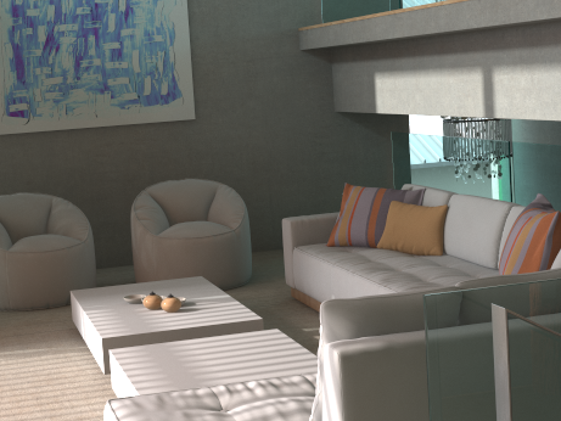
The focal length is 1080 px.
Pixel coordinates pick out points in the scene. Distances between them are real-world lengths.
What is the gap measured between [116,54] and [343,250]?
309cm

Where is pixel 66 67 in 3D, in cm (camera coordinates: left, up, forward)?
(182, 121, 898)

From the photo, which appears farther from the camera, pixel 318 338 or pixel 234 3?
pixel 234 3

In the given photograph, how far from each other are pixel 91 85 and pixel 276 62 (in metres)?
1.68

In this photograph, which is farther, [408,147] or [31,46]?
[408,147]

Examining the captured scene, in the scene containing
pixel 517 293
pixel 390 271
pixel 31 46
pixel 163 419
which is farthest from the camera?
pixel 31 46

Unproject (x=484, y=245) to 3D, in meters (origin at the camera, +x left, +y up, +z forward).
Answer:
(-1.16, -0.19, 6.29)

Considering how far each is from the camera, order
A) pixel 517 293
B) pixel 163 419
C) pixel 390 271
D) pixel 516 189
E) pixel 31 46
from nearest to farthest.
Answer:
pixel 517 293
pixel 163 419
pixel 390 271
pixel 516 189
pixel 31 46

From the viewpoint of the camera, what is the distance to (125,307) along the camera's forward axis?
6454mm

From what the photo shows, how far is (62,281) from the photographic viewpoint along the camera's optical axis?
7.73 m

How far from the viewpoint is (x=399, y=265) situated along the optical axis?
6.51m

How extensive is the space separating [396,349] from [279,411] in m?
0.65

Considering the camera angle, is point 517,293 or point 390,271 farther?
point 390,271

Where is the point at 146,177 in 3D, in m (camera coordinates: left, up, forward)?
(1.17, 0.29, 9.32)

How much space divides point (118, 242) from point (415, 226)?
10.9ft

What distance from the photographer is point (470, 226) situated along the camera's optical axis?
6.49m

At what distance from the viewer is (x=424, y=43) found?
26.0ft

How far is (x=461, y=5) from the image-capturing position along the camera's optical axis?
669cm

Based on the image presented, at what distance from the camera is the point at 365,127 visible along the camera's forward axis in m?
9.90

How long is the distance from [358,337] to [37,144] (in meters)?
6.09

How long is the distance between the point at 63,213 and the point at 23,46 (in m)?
1.61

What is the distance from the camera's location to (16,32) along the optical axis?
882 cm

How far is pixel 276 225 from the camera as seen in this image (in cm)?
973
